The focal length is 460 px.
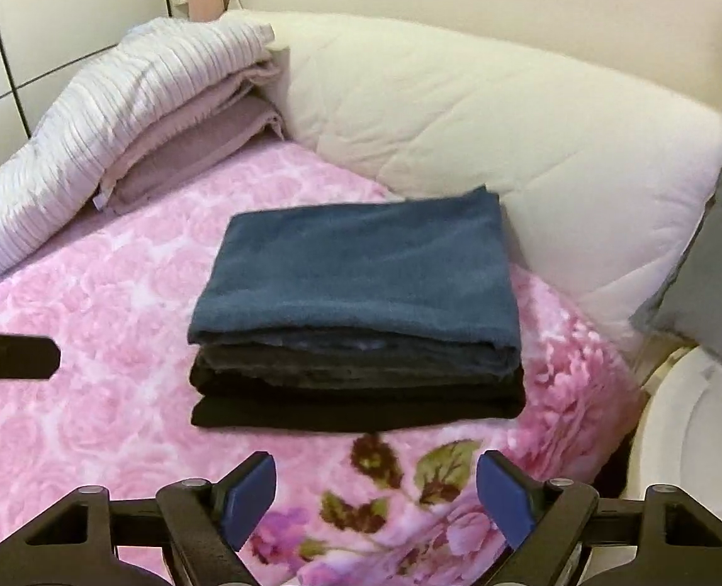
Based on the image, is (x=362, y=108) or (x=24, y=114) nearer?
(x=362, y=108)

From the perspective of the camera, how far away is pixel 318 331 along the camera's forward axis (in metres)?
0.41

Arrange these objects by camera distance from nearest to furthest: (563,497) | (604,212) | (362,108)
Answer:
(563,497), (604,212), (362,108)

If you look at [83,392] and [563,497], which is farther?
[83,392]

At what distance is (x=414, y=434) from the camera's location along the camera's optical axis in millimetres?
423

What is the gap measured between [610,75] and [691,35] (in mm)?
144

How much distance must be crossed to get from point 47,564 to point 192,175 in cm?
97.7

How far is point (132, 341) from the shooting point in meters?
0.58

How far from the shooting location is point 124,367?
54.7 cm

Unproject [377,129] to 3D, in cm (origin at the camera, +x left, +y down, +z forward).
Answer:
(-2.7, -27.1, 73.8)

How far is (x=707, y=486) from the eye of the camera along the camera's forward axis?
0.32 m

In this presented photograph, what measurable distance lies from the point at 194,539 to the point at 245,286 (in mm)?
410

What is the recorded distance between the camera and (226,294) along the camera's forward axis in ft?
1.49

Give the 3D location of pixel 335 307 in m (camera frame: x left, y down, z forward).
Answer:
(0.022, 0.013, 0.412)

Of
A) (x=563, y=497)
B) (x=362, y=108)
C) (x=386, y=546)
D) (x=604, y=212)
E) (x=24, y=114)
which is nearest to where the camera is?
(x=563, y=497)

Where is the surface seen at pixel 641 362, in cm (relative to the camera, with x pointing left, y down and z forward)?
(-36.4, 8.1, 52.5)

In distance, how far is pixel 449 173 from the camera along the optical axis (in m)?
0.65

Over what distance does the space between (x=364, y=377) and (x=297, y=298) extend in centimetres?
9.6

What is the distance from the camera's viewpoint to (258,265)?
49.0 cm

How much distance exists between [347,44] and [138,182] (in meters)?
0.49

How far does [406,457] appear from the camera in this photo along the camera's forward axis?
0.41 meters

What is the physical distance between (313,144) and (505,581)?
37.04 inches

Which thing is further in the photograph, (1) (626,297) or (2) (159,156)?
(2) (159,156)
